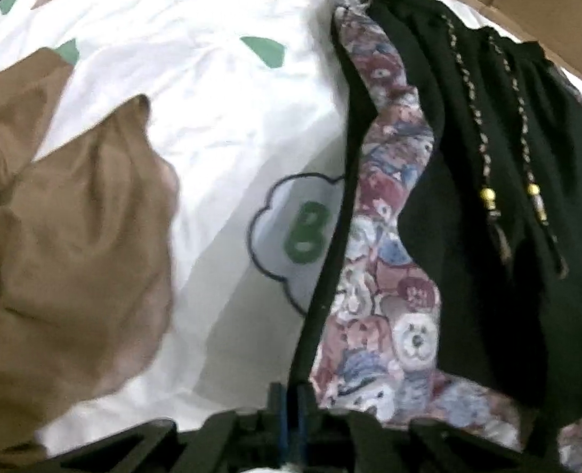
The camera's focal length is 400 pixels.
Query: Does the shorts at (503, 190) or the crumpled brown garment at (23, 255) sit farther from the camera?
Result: The shorts is farther.
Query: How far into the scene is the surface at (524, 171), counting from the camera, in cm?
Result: The depth is 32.4 centimeters.
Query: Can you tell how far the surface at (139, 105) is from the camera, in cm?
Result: 26.7 centimeters from the camera.
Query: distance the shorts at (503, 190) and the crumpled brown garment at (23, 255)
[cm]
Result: roughly 38.0 centimeters
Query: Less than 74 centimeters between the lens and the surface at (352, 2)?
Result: Yep
